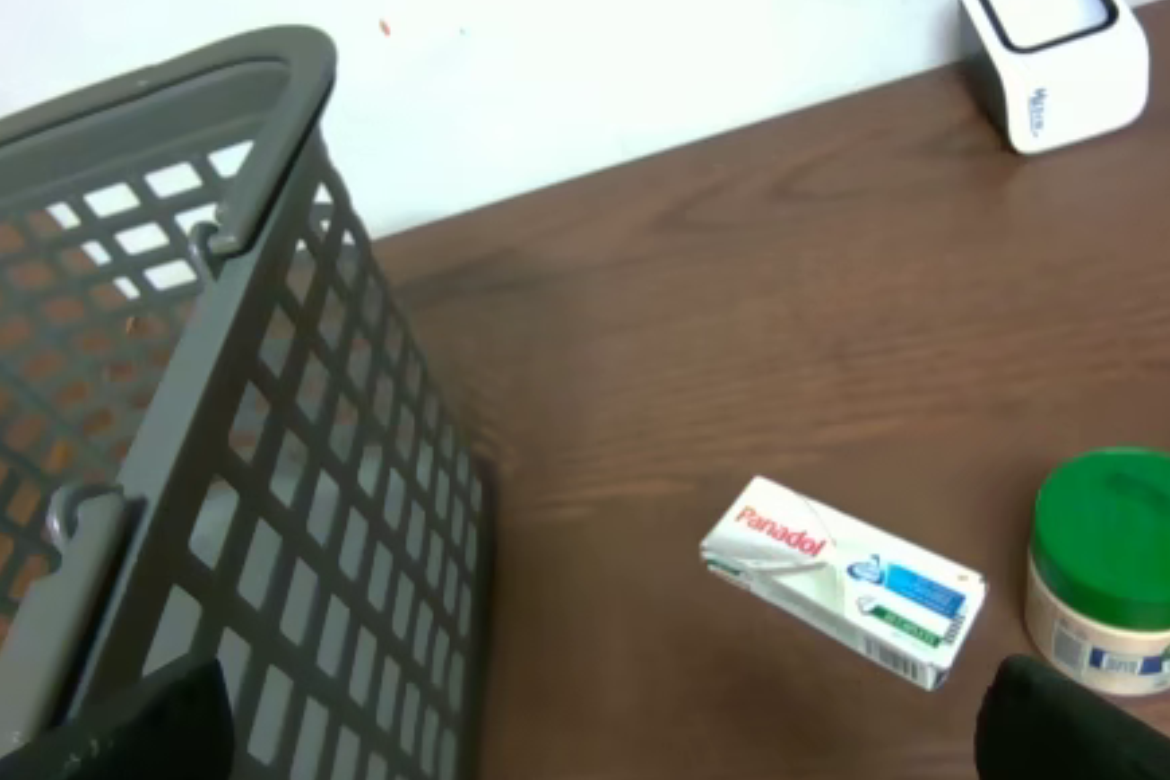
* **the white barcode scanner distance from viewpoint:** 0.54 m.
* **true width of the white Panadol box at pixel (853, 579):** 0.05 m.
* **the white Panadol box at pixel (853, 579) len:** 0.12 m.
